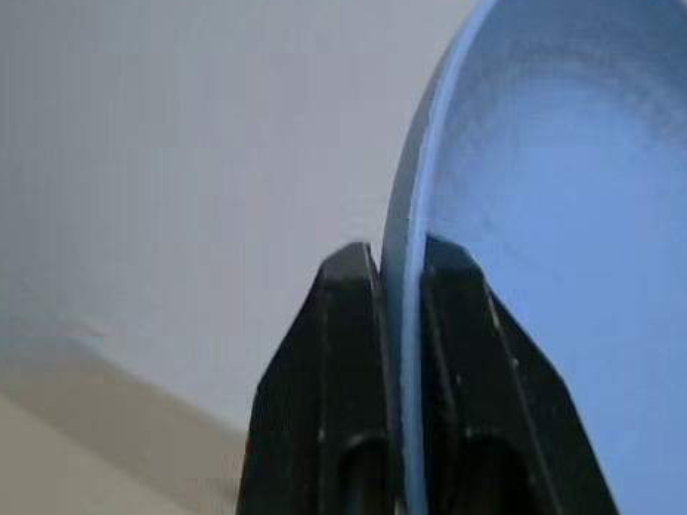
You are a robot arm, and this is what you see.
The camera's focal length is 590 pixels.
the camera and the blue plate located at (605, 292) less than 33 cm apart? Return JSON.
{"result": true}
the camera and the point at (628, 260) less than 10 cm apart? Return JSON.
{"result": false}
the camera and the point at (448, 313) less than 20 cm apart? Return JSON.
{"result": true}
